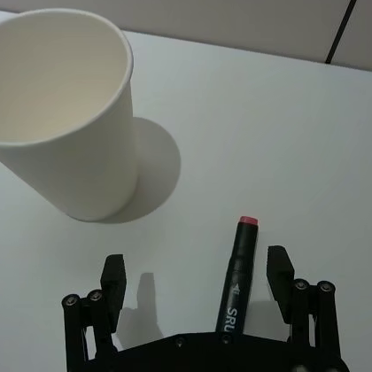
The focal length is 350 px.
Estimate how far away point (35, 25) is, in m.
0.18
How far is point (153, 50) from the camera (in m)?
0.32
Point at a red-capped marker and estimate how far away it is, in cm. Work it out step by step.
Pixel: (238, 287)
Endpoints: (227, 273), (251, 278)
Size in pixels = √((251 − 227)² + (278 − 273)²) = 25 px
Physical size ≈ 1.5 cm
Distance from the camera = focal length × physical size / size in pixels = 350 × 1.5 / 25 = 21.0 cm
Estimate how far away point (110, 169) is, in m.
0.19
